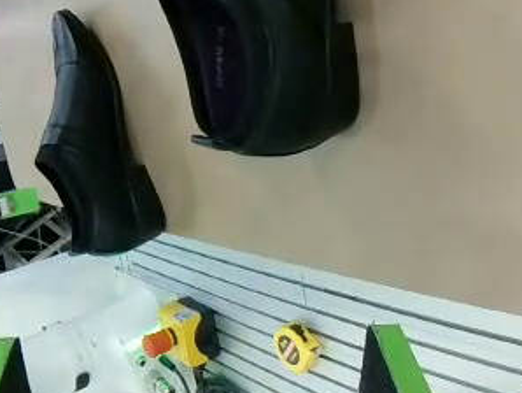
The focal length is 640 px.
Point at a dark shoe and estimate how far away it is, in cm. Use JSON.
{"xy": [84, 158], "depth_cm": 62.8}
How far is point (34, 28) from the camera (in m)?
0.84
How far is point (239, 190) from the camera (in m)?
0.54
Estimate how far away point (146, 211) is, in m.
0.65
